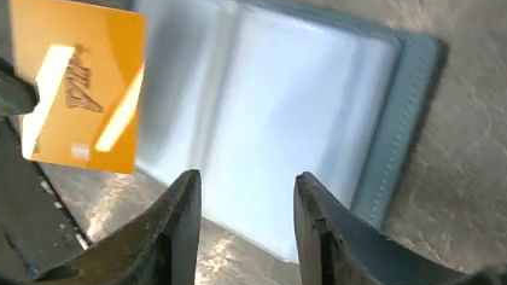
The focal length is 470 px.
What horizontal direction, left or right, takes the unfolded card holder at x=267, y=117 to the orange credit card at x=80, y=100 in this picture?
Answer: Left.
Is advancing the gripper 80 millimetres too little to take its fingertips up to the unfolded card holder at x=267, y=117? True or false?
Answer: False.
